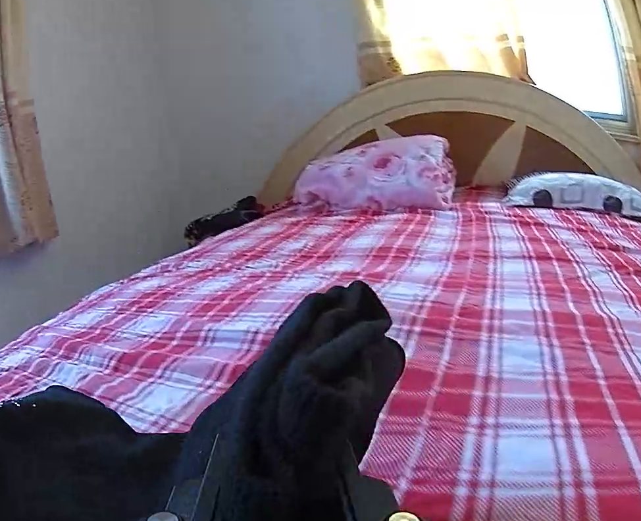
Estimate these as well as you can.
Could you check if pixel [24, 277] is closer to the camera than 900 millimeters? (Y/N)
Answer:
N.
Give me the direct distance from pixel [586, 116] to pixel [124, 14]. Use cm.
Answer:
Straight line: 225.0 centimeters.
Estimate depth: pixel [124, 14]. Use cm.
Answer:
170.3 centimeters from the camera.
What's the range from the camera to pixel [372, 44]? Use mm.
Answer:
The camera is 1660 millimeters from pixel [372, 44].
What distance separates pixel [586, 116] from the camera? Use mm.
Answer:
The depth is 1389 millimeters.
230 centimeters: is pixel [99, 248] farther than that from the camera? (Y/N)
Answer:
N.
